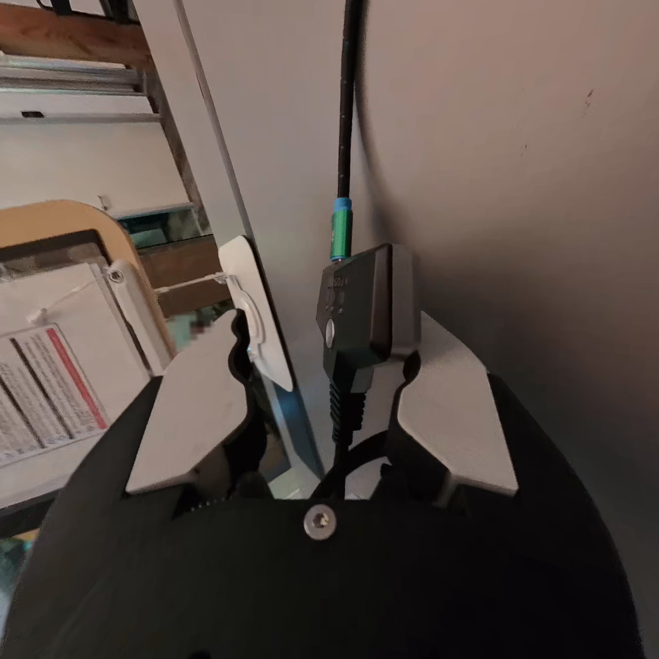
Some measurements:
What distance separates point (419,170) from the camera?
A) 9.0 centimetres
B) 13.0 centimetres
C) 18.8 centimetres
B
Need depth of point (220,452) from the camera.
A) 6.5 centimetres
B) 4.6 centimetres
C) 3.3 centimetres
A
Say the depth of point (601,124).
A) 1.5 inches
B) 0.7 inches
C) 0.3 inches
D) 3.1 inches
D
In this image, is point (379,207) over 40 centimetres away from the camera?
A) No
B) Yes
A
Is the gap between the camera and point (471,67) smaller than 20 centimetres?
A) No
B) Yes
B
